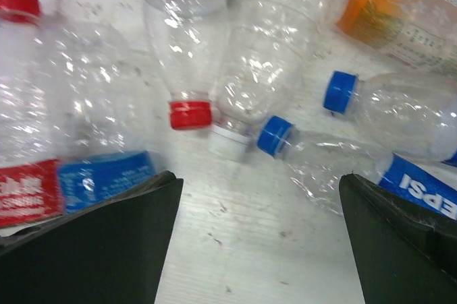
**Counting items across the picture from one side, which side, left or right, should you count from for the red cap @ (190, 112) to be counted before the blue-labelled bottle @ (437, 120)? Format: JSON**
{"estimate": "left"}

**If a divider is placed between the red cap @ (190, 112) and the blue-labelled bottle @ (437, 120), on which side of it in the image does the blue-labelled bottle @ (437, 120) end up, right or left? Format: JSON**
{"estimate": "right"}

